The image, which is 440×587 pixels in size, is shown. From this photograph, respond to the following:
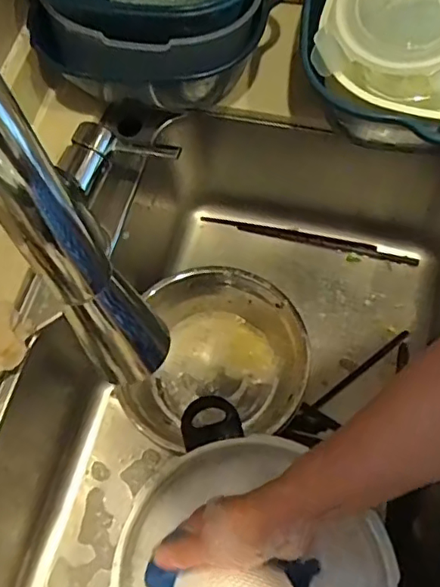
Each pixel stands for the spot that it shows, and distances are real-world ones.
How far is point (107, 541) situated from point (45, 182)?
0.537 metres

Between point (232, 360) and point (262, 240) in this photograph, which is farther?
point (262, 240)

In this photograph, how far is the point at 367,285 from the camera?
721 mm

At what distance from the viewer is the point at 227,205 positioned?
0.755 metres

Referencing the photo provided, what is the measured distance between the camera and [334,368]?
679 millimetres

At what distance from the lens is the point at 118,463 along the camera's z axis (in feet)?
2.184

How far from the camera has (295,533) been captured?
1.352 ft

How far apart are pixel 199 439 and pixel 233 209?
1.089 ft

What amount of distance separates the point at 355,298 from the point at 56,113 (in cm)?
42.1

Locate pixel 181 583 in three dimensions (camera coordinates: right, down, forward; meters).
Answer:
(-0.029, 0.216, 0.424)

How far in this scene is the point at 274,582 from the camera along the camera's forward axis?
0.430m

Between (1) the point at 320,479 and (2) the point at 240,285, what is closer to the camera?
(1) the point at 320,479

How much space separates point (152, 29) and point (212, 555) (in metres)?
0.428

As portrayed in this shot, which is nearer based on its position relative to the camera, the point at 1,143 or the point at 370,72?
the point at 1,143

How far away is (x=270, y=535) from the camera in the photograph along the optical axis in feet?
1.338

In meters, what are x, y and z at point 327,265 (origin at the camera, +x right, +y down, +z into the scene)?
(0.140, -0.036, 0.733)

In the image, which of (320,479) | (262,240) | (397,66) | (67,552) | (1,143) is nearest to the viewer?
(1,143)

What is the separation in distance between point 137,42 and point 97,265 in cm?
32.9

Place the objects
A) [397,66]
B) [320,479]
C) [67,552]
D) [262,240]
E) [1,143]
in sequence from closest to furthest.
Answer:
[1,143]
[320,479]
[397,66]
[67,552]
[262,240]

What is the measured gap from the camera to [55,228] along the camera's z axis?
0.696ft

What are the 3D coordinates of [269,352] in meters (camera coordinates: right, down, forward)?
(0.059, 0.071, 0.680)

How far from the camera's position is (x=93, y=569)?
62.4 centimetres

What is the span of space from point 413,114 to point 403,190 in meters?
0.251
